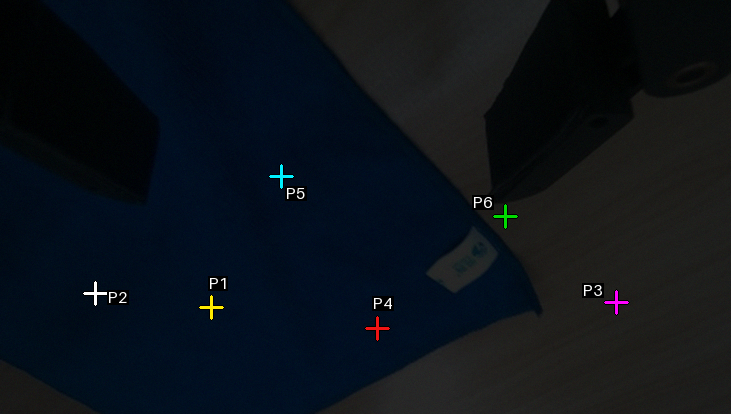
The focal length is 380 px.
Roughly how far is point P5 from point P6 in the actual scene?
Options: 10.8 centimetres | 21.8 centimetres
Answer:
10.8 centimetres
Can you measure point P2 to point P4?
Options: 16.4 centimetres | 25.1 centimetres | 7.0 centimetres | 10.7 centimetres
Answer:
16.4 centimetres
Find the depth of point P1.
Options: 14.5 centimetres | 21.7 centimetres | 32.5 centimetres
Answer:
21.7 centimetres
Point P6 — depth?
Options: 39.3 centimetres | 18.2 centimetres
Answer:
18.2 centimetres
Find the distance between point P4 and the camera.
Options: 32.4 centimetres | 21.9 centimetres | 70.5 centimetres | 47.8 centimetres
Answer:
21.9 centimetres
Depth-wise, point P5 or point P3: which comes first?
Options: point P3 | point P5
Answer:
point P5
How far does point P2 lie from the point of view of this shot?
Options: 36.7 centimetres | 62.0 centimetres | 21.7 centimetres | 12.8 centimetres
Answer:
21.7 centimetres
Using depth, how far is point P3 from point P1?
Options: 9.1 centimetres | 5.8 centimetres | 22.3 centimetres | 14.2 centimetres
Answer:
22.3 centimetres
